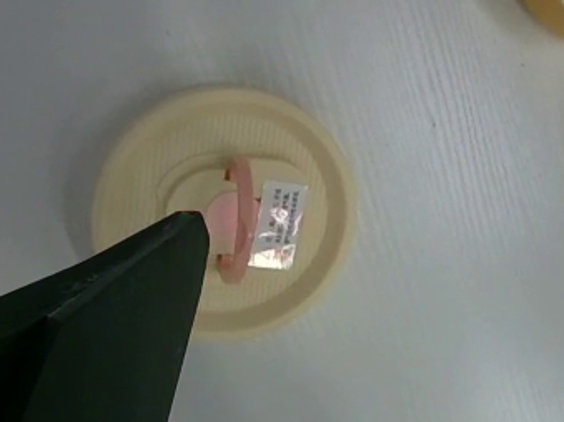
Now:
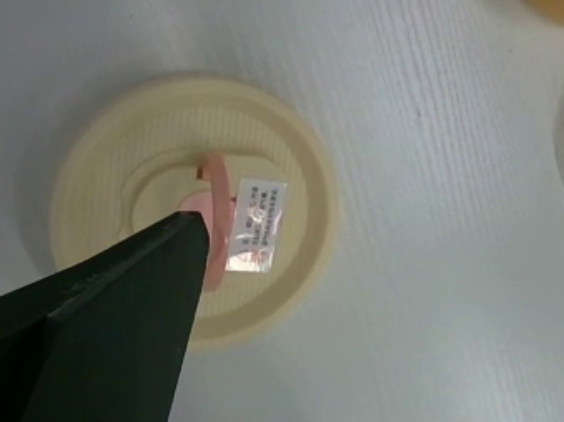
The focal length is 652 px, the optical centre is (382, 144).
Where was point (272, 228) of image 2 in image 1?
[293, 228]
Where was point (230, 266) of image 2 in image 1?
[254, 262]
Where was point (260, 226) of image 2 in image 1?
[282, 226]
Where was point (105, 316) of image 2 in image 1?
on the gripper
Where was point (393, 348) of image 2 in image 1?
[410, 349]
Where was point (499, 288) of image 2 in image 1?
[514, 294]
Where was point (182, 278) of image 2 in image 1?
on the gripper
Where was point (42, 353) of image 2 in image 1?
on the gripper
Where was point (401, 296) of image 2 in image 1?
[418, 299]
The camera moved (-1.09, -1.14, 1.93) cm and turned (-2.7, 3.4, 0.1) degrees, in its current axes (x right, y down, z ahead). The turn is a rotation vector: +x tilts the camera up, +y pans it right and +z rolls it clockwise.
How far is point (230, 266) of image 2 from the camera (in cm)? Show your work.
Same point in image 1: (254, 262)
Lens distortion: small
Corrected for the turn = (254, 262) rotated by (2.7, -3.4, -0.1) degrees = (215, 232)
Disparity in y = 232 - 266 = -34 px
Pixels from centre = 232 - 144 = 88 px
Depth = (focal length * move down - pixels from centre * move ahead) / disparity = (652 * (-1.14) - 88 * 1.93) / (-34) = (-743.28 - 169.84) / (-34) = -913.12 / (-34) = 26.9 cm
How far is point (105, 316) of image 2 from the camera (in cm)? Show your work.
Same point in image 1: it moves with the camera, so can't triangulate
Depth ~ 9.9 cm
